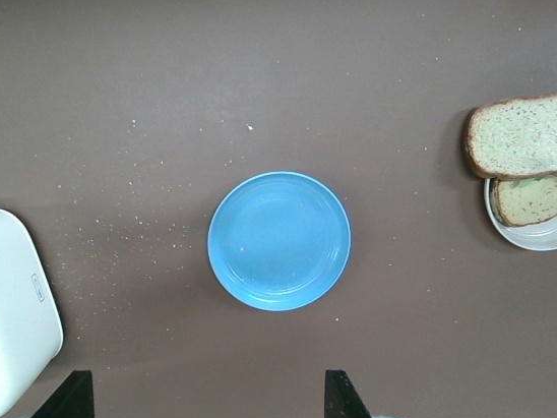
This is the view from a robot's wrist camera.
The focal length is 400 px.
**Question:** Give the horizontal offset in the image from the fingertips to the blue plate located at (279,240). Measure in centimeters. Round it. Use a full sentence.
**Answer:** Measured sideways from the fingers, the position of the blue plate located at (279,240) is 7 cm to the right.

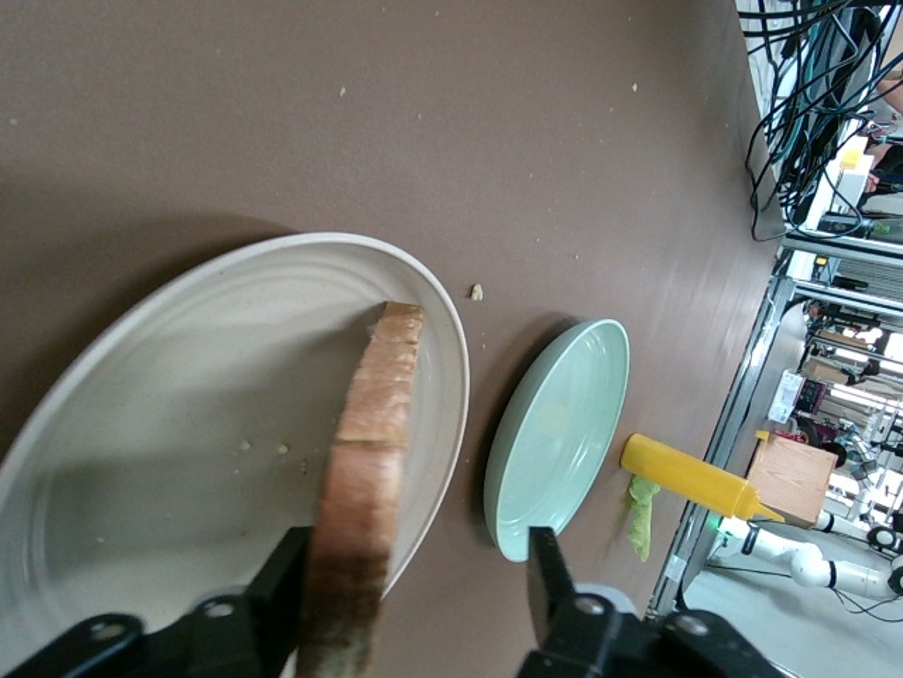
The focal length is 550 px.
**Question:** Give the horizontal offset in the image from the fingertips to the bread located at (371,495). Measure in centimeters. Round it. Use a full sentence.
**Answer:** Measured sideways from the fingers, the position of the bread located at (371,495) is 1 cm to the left.

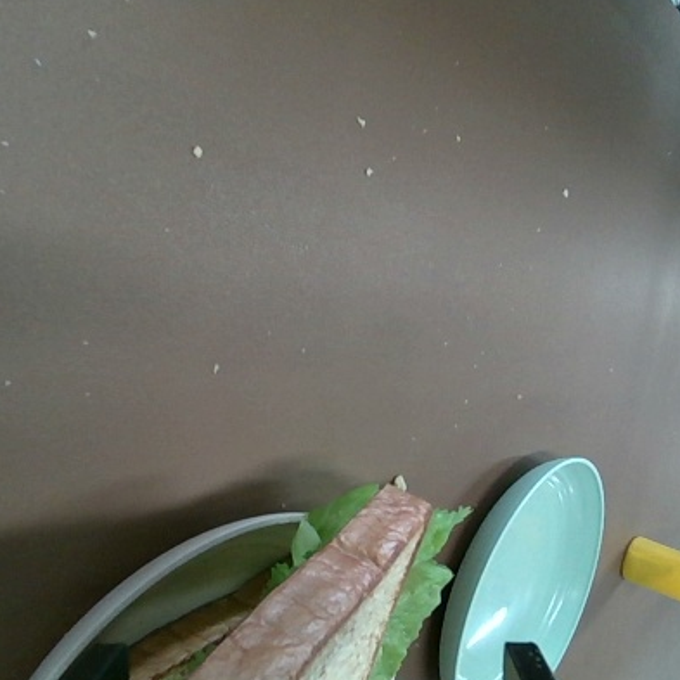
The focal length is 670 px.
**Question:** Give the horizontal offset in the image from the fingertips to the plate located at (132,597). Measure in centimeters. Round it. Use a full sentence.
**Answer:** Measured sideways from the fingers, the position of the plate located at (132,597) is 6 cm to the left.

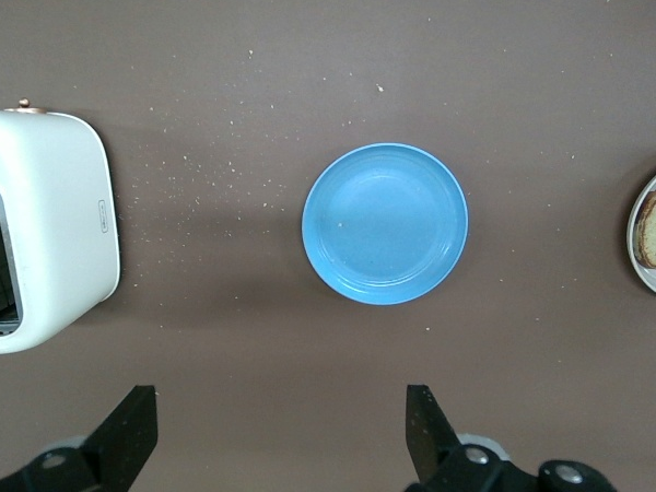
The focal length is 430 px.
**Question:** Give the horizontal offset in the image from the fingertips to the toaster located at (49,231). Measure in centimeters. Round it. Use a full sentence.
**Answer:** Measured sideways from the fingers, the position of the toaster located at (49,231) is 23 cm to the left.

